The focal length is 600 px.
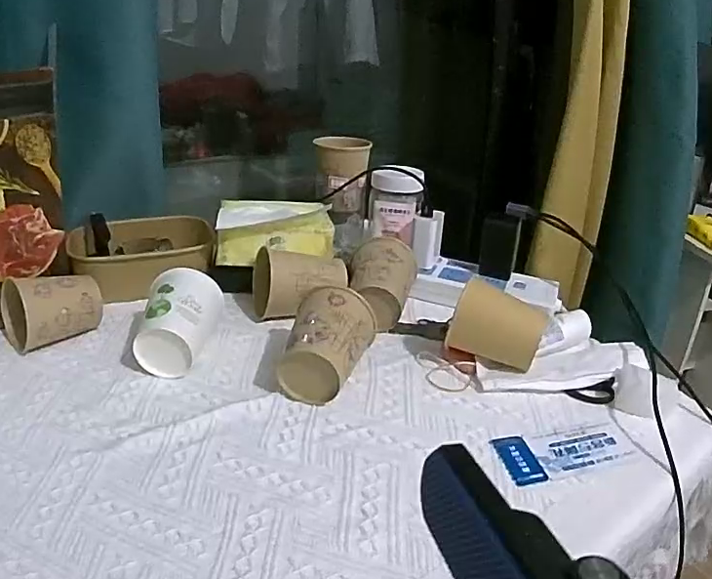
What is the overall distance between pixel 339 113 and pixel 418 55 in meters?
0.23

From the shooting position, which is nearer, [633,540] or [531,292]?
[633,540]

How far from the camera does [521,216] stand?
67.2 centimetres

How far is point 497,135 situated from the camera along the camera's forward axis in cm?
115.2

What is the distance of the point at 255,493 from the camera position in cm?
39.6

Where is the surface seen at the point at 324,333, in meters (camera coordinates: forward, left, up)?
(0.488, 0.025, -0.036)

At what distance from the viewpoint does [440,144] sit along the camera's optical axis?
1.25 metres

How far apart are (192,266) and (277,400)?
23.4 cm

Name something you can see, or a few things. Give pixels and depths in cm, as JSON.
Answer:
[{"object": "brown cup", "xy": [325, 342], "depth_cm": 48.2}, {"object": "blue card", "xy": [554, 458], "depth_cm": 45.1}, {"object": "white cup", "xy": [179, 318], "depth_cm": 50.5}]

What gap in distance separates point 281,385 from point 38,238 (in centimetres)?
29.5

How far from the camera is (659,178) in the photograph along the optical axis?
3.193 ft

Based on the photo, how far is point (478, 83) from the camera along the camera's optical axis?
3.866 ft

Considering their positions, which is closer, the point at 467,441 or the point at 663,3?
the point at 467,441

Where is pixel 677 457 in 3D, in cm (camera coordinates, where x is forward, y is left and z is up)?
(45.4, -28.8, -14.0)

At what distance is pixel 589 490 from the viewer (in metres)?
0.42

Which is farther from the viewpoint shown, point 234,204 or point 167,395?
point 234,204

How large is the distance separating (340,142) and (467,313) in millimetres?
355

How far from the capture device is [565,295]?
113.8cm
